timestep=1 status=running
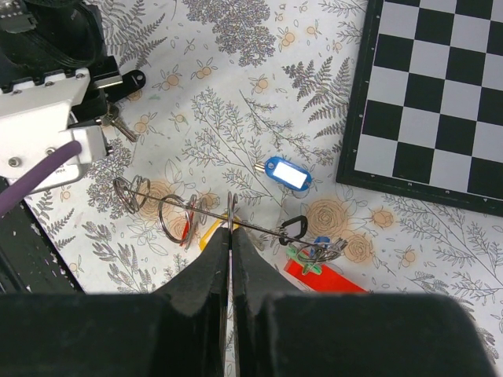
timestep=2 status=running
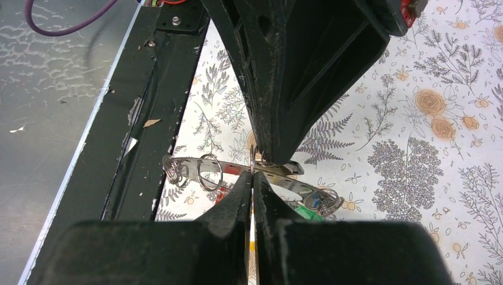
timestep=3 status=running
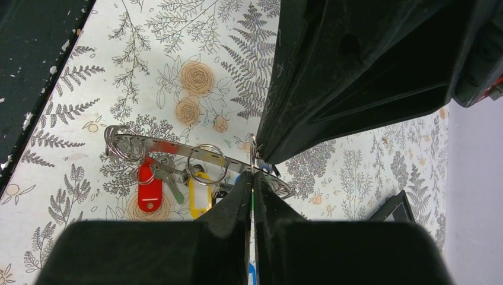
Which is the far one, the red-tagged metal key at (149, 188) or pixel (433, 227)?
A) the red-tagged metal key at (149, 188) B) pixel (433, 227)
B)
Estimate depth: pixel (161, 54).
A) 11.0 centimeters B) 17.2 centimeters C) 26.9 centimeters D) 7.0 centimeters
C)
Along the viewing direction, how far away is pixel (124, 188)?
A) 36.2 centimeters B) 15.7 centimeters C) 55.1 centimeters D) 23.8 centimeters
D)
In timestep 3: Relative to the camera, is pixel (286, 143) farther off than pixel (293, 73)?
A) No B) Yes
B)
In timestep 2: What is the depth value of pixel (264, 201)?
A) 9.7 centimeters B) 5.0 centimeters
A)
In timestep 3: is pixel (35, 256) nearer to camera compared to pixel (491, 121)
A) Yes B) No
A)
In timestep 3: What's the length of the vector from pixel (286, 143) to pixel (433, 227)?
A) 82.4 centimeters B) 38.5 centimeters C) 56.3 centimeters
C)
